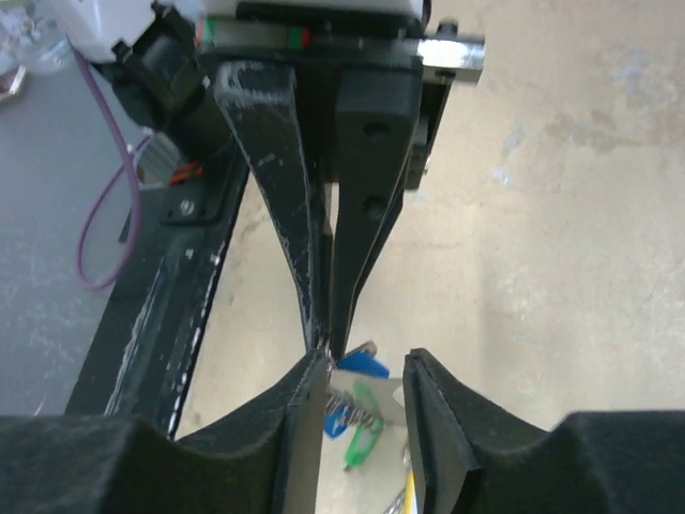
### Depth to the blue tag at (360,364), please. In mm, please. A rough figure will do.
198 mm.

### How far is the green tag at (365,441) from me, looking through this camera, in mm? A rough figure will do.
312 mm.

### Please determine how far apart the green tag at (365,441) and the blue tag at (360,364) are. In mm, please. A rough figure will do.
138 mm.

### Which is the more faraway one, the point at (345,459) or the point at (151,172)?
The point at (151,172).

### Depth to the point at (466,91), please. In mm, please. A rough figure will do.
437 mm.

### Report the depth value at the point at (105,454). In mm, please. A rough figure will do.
36 mm.

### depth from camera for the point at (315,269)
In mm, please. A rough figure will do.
170 mm.

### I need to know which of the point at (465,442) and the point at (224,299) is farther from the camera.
The point at (224,299).

